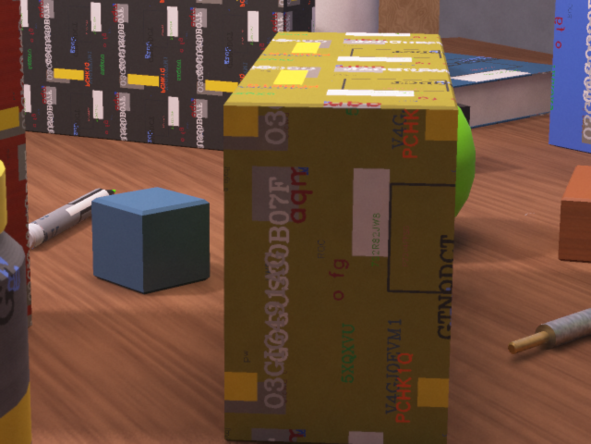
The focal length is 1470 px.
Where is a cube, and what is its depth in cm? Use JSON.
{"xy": [150, 240], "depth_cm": 53.8}
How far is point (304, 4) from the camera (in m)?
0.806
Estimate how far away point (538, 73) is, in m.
0.936
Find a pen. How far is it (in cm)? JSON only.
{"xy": [64, 217], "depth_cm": 62.8}
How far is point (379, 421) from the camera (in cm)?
39.9
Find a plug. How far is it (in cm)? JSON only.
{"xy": [556, 332], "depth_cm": 48.0}
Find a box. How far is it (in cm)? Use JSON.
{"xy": [340, 240], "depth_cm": 38.8}
